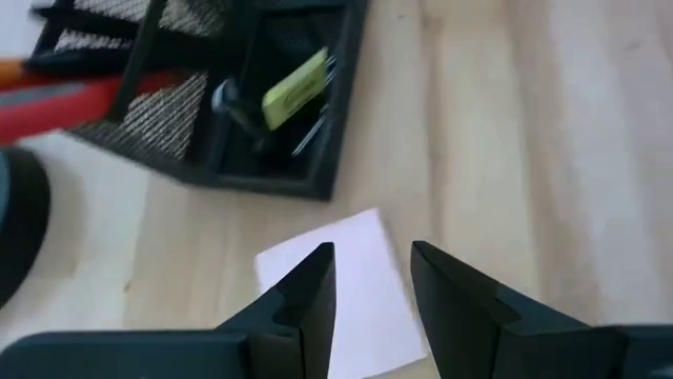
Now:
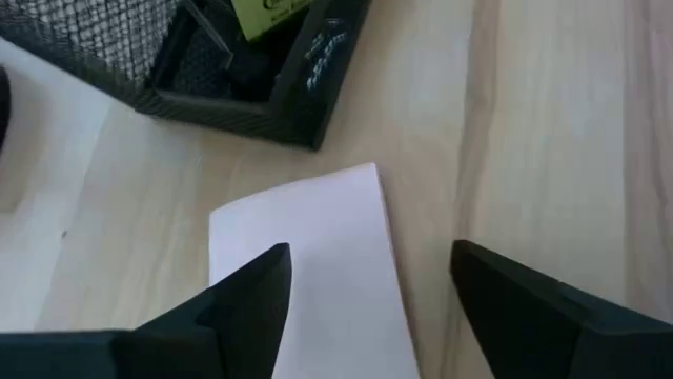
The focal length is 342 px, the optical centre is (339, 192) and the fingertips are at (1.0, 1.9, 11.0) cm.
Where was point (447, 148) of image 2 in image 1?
[419, 192]
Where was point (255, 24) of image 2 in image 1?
[278, 119]
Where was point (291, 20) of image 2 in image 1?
[299, 109]
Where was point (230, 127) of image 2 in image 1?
[262, 190]
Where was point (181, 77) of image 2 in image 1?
[229, 161]
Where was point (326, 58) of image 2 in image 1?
[328, 134]
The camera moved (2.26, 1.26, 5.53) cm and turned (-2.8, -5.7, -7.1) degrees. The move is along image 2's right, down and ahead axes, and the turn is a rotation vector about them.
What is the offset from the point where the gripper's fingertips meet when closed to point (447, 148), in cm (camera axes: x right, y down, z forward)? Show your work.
Same point in image 1: (419, 192)
Lens distortion: small
Without the rotation = (419, 192) rotated by (2.8, 5.7, 7.1) degrees = (456, 187)
Disparity in y = 187 − 148 = 39 px
Pixels from centre = 187 − 192 = -5 px
Depth = (focal length × move down − pixels from centre × move ahead) / disparity = (342 × 1.26 − (-5) × 5.53) / 39 = (430.92 − (-27.65)) / 39 = 458.57 / 39 = 11.8 cm
Right of the camera = (x − centre x) × depth / focal length = (447 − 339) × 11.8 / 342 = 3.7 cm
Down from the camera = (y − centre y) × depth / focal length = (148 − 192) × 11.8 / 342 = -1.5 cm
Offset = (right, down, depth) − fingertips = (3.7, -1.5, 11.8) − (1.0, 1.9, 11.0) = (2.7, -3.4, 0.8) cm
If I closed now, would that point be between the fingertips? no
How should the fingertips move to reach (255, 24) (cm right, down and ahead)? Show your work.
Same point in image 1: (278, 119)
Lens distortion: small
Without the rotation = (278, 119) rotated by (2.8, 5.7, 7.1) degrees = (322, 97)
Disparity in y = 97 − 24 = 73 px
Pixels from centre = 97 − 192 = -95 px
Depth = (focal length × move down − pixels from centre × move ahead) / disparity = (342 × 1.26 − (-95) × 5.53) / 73 = (430.92 − (-525.35)) / 73 = 956.27 / 73 = 13.1 cm
Right of the camera = (x − centre x) × depth / focal length = (255 − 339) × 13.1 / 342 = -3.2 cm
Down from the camera = (y − centre y) × depth / focal length = (24 − 192) × 13.1 / 342 = -6.4 cm
Offset = (right, down, depth) − fingertips = (-3.2, -6.4, 13.1) − (1.0, 1.9, 11.0) = (-4.2, -8.3, 2.1) cm
If I closed now, would that point be between the fingertips? no
